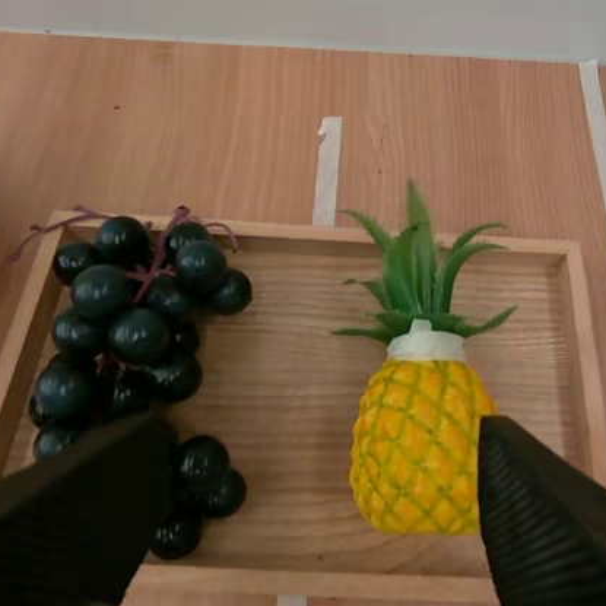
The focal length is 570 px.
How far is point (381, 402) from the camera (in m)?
0.207
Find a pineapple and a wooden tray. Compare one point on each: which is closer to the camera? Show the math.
Pineapple: pixel (427, 402), depth: about 20.1 cm
Wooden tray: pixel (281, 392), depth: about 25.7 cm
Compare the depths: 20.1 < 25.7
Answer: pineapple
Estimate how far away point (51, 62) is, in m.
0.353
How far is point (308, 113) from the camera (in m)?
0.342
